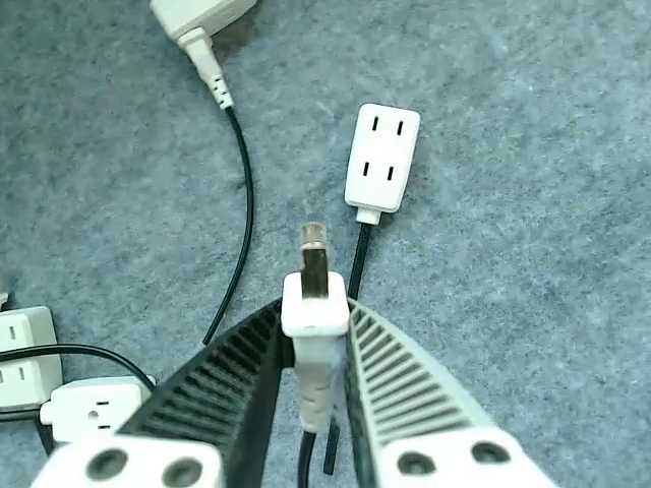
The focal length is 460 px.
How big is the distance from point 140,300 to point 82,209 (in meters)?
0.059

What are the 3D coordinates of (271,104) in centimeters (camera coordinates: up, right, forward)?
(7.5, -2.9, 24.4)

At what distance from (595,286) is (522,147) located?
78mm

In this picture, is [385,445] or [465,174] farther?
[465,174]

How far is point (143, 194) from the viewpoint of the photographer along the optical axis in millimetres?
249

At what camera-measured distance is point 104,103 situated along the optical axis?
0.823ft

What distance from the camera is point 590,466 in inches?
9.12

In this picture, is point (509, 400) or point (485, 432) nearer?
point (485, 432)

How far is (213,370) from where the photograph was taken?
0.098 meters

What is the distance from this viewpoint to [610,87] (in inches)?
9.02

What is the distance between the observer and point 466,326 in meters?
0.236

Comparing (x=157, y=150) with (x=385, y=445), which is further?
(x=157, y=150)

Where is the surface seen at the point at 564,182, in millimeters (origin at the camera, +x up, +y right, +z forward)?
(31, 119, 230)

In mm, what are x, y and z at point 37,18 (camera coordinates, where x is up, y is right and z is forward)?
(126, -161, 255)

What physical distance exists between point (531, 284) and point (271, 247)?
134mm

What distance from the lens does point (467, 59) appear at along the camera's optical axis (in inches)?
9.31

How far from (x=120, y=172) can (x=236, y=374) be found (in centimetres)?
18.9

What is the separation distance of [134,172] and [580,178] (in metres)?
0.231

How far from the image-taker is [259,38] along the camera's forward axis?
245 mm

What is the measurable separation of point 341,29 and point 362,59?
1.9 cm

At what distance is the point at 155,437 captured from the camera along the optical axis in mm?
78
